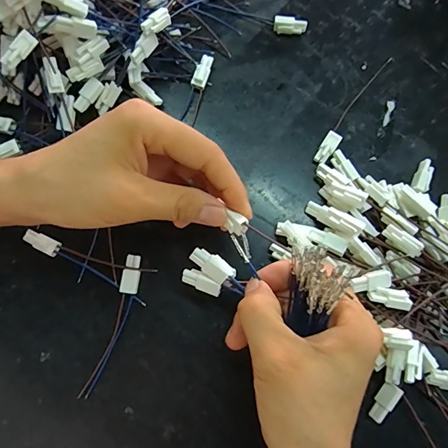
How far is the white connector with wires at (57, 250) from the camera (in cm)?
26.2
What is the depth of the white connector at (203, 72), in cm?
29.2
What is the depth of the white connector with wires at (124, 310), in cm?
25.3
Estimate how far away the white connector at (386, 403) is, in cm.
24.2
